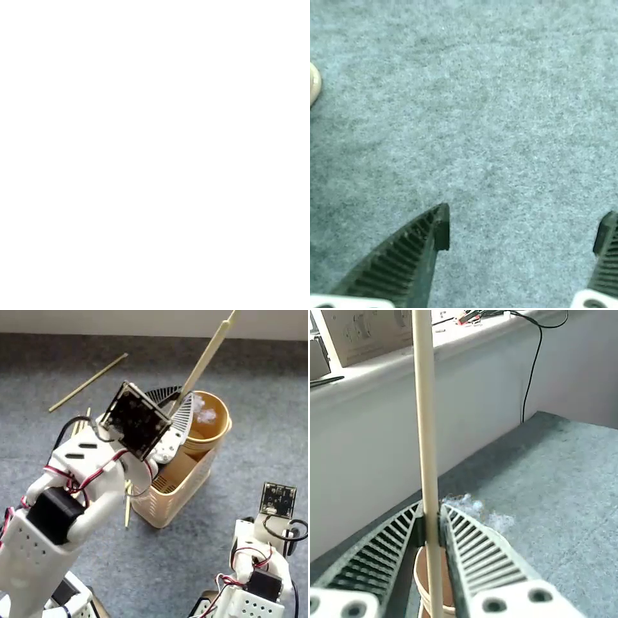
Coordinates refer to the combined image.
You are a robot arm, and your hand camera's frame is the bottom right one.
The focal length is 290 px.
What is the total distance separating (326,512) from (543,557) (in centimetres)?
34.6

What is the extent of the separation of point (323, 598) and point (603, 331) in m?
1.04

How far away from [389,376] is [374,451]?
129 mm

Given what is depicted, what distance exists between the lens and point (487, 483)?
57.6 centimetres

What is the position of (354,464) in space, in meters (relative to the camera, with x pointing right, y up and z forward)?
(-0.182, -0.001, 0.472)

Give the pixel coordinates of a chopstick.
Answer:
[424, 406]

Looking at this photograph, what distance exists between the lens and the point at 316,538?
0.47 m

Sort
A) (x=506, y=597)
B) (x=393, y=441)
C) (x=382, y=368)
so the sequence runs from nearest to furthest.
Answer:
1. (x=506, y=597)
2. (x=382, y=368)
3. (x=393, y=441)

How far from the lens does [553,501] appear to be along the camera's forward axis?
1.661ft

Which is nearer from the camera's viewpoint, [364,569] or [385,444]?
[364,569]

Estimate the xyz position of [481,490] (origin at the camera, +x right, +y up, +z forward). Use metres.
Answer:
(0.033, -0.050, 0.563)

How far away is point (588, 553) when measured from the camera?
41.1cm

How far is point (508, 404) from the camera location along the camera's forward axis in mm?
702

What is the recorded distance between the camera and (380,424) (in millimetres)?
481

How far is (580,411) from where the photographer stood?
97.0cm

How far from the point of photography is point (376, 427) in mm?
477

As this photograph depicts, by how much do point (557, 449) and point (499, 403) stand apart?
0.16 metres

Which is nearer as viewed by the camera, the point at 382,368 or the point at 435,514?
the point at 435,514
